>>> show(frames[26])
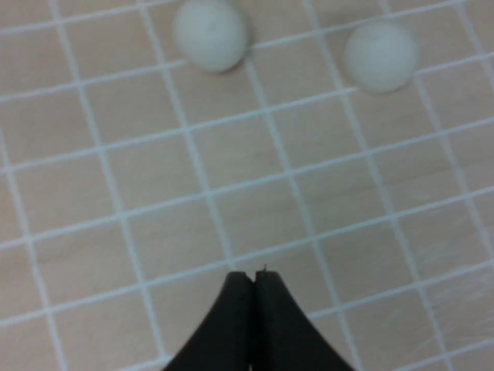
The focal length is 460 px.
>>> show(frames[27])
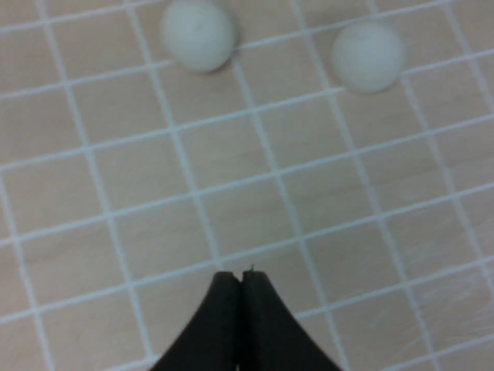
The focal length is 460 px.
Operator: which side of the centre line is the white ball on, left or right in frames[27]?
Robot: Right
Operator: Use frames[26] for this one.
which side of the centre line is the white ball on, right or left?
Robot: Right
